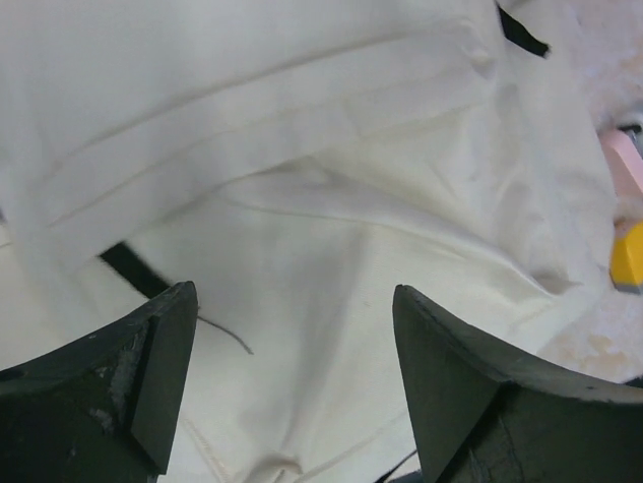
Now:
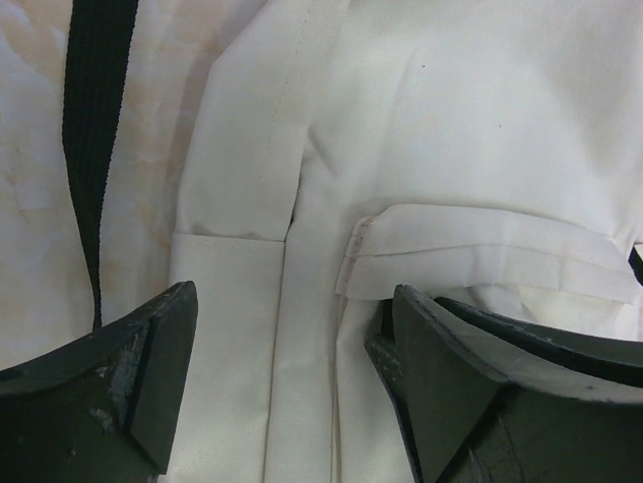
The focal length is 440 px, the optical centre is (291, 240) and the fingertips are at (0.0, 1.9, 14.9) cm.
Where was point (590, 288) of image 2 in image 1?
[403, 114]
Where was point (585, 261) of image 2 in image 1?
[379, 88]
